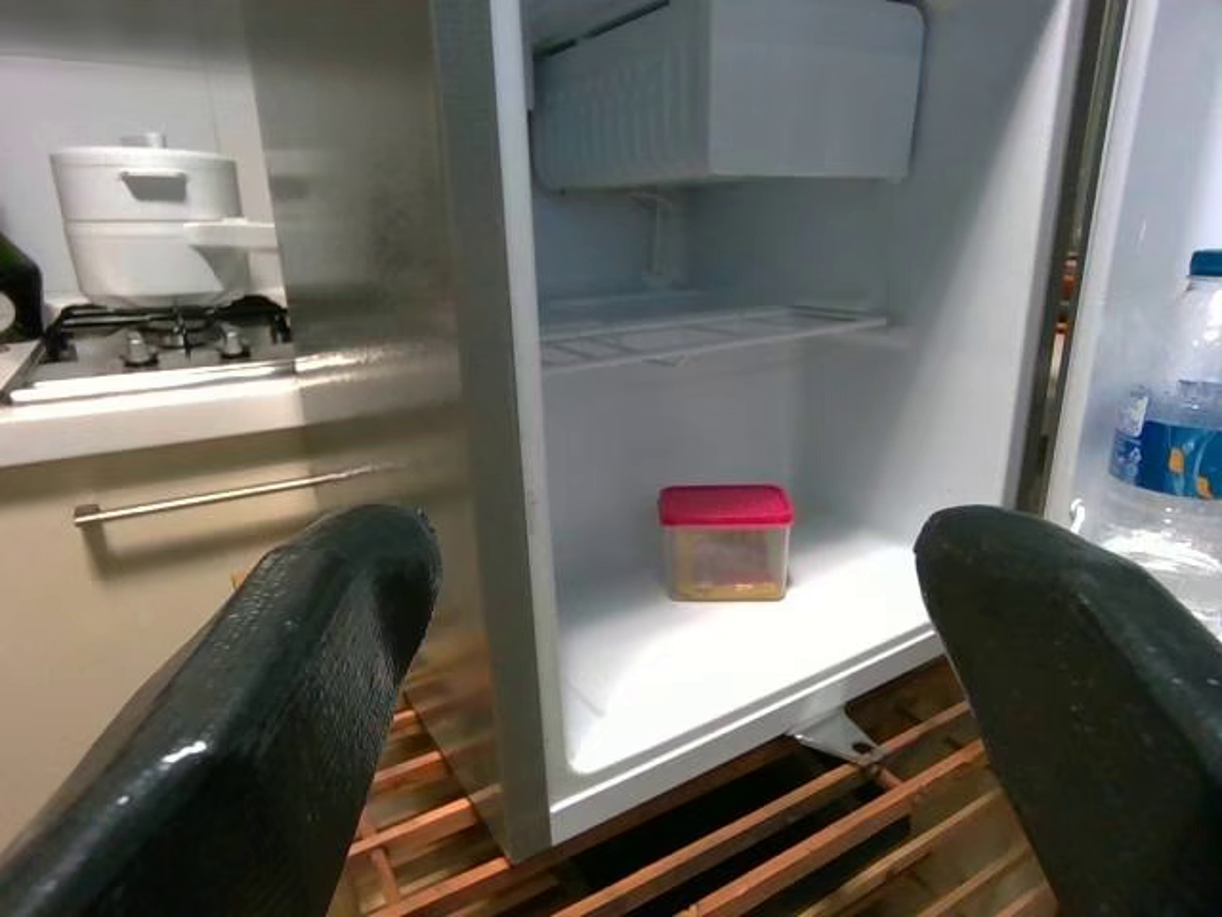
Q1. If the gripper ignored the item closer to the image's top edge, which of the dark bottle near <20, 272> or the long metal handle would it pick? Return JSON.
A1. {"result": "the long metal handle"}

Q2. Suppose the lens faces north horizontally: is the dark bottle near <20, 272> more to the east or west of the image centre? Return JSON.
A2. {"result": "west"}

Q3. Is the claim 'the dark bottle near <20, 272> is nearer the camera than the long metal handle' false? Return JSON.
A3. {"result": "yes"}

